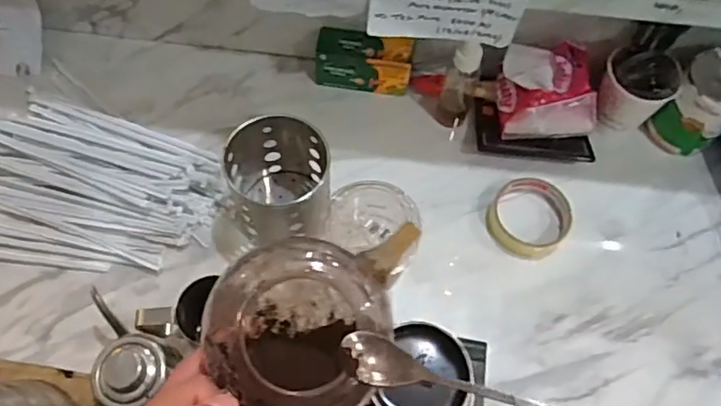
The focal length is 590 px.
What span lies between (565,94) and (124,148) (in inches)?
19.35

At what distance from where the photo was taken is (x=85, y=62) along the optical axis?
723 millimetres

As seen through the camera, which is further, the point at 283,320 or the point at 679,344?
the point at 679,344

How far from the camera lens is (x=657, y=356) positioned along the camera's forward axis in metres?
0.602

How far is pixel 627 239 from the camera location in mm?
655

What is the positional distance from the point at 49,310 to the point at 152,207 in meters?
0.148

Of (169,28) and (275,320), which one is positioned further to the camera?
(169,28)

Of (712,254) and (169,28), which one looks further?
(169,28)

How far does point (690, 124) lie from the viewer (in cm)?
65.5

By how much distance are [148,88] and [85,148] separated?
0.377 feet

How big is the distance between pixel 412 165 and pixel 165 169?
10.82 inches

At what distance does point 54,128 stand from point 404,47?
42.2cm

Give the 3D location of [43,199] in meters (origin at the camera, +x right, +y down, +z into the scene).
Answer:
(-0.353, -0.004, 0.633)

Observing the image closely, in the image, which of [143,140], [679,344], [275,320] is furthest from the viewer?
[143,140]

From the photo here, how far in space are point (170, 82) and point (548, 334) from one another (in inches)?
20.69

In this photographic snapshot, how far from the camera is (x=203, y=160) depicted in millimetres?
644

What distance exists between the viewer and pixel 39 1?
0.697 metres

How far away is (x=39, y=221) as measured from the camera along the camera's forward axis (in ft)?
2.072

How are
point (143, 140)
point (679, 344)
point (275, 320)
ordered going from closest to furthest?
1. point (275, 320)
2. point (679, 344)
3. point (143, 140)

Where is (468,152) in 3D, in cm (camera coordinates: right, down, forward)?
(12.6, -5.9, 69.8)

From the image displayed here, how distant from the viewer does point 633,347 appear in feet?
1.990

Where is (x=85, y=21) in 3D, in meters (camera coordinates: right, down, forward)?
(-0.353, -0.233, 0.725)

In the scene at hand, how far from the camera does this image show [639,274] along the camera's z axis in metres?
0.636
